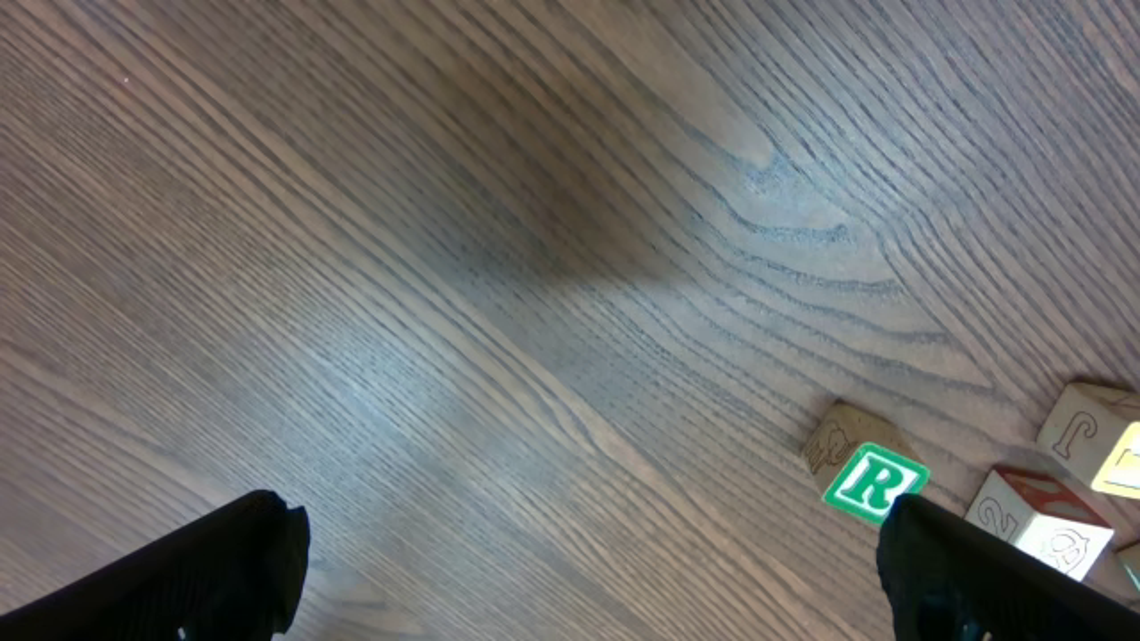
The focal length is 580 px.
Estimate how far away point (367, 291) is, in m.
0.236
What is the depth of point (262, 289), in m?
0.239
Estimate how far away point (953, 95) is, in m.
0.192
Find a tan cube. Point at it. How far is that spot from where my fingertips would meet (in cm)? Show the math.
Where the fingertips would meet: pixel (565, 526), depth ≈ 9.5 cm
Tan cube: pixel (1091, 430), depth ≈ 21.1 cm
Forward = object depth − fingertip depth = 21.1 − 9.5 = 11.6 cm
Right of the fingertips ≈ 19.2 cm
Down from the fingertips ≈ 0.6 cm
Distance = √(forward² + right² + down²) = √(11.6² + 19.2² + 0.6²) = 22.4 cm
